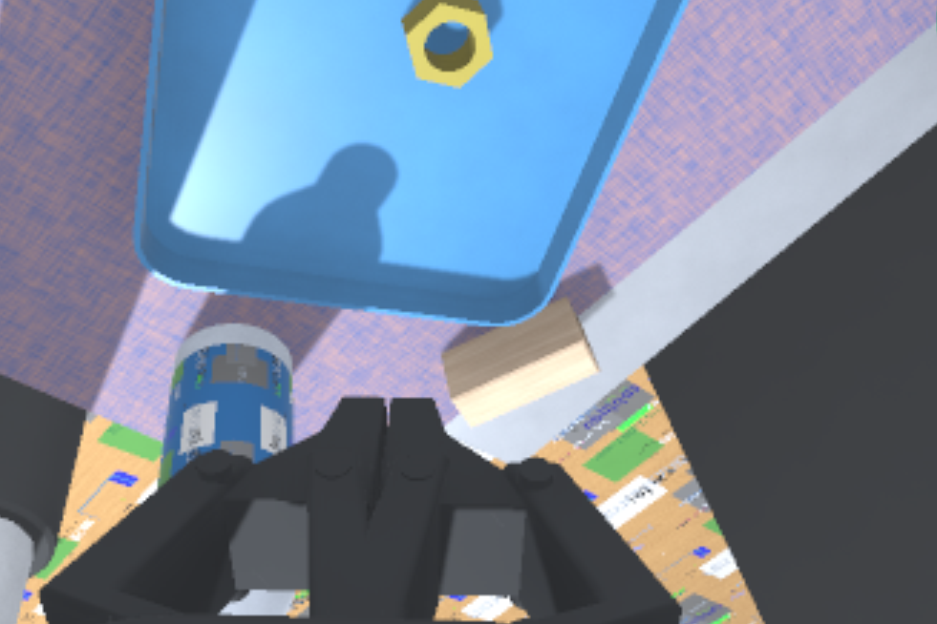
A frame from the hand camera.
Along the tool's pointing axis, how far past the tip is the block at [517, 364] (cm)?
About 26.2 centimetres
What distance is the nut from the robot's fingertips (cm)?
About 25.2 centimetres
Tell me the distance from the viewpoint to the surface at [686, 284]. Measure in cm.
About 47.2 centimetres
